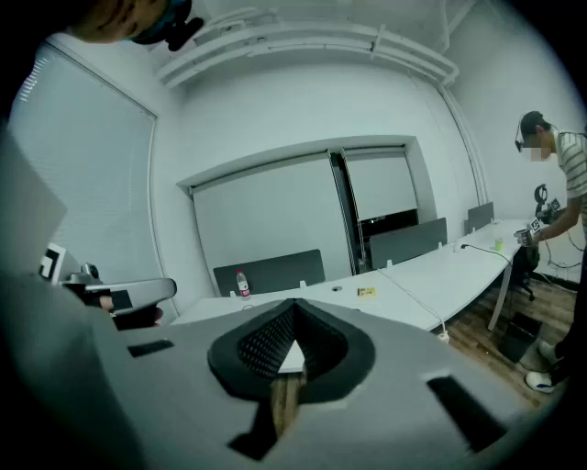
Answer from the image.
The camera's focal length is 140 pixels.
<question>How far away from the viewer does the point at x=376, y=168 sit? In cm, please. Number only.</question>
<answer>107.7</answer>
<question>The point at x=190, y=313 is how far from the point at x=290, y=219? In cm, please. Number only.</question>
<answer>102.4</answer>
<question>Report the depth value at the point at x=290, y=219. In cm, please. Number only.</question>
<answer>107.7</answer>
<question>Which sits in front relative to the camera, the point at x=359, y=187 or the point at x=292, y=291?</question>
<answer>point at x=292, y=291</answer>
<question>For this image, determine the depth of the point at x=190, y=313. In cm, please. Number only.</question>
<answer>75.0</answer>
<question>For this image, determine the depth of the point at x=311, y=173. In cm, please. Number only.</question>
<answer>105.4</answer>
